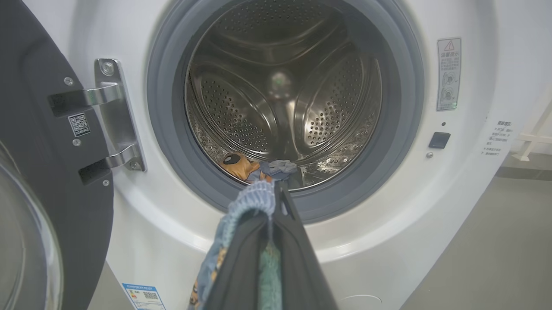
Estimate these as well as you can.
- Measure the washing machine door at [39, 172] to pixel [95, 230], straight line. (in inches) Tell me briefly.
- roughly 3.7 inches
- Out of the washing machine door at [39, 172] and pixel [95, 230], which is closer in? Tell me briefly.
- Going with the washing machine door at [39, 172].
- is pixel [339, 256] behind the steel drum at [280, 94] depth-wise
True or false?
- false
- Which lies at the greater depth: pixel [387, 296] or pixel [391, 34]? Tell me briefly.
- That's pixel [387, 296].
- How far off is pixel [296, 49] from whoever took this picture in inches? Tell me briefly.
- It's 21.6 inches away.
